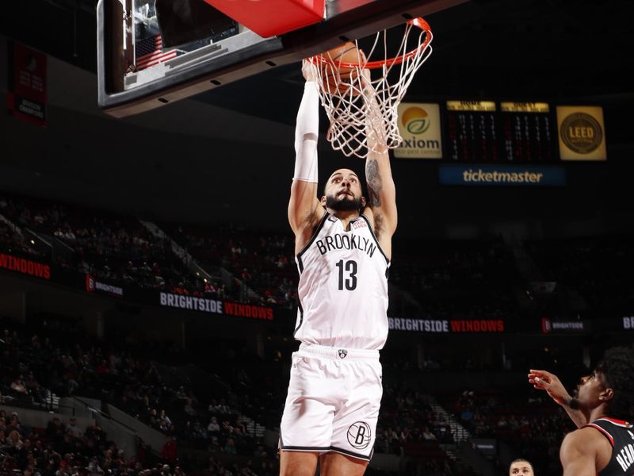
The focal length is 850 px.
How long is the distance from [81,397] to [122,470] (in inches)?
116

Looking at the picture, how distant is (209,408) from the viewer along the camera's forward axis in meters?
20.5

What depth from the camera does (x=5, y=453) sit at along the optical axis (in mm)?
13008

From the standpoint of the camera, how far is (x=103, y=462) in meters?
15.0

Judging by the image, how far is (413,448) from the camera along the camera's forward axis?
2178 centimetres

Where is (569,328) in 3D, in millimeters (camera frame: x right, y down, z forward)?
(7560, 2694, 25594)

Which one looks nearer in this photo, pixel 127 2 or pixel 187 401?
pixel 127 2

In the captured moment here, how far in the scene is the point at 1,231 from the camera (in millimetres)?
18969

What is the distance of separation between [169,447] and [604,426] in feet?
48.6

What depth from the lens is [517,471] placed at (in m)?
7.36

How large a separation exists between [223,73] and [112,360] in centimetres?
1629

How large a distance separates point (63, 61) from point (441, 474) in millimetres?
13945

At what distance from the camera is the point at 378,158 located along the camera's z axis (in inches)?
211

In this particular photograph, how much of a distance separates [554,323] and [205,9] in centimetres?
2264

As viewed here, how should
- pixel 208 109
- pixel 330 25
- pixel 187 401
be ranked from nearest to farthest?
pixel 330 25 → pixel 187 401 → pixel 208 109

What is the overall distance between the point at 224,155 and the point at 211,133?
1.03 meters

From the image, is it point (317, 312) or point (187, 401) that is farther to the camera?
point (187, 401)

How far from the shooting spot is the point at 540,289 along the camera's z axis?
1063 inches

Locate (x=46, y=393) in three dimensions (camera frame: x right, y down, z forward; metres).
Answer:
(-5.20, 2.99, 16.41)

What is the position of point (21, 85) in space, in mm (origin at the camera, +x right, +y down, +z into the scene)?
(-7112, -3666, 20531)

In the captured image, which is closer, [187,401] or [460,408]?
[187,401]

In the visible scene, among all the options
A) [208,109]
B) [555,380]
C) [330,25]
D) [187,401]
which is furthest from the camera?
[208,109]

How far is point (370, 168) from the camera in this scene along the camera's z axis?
5312 millimetres
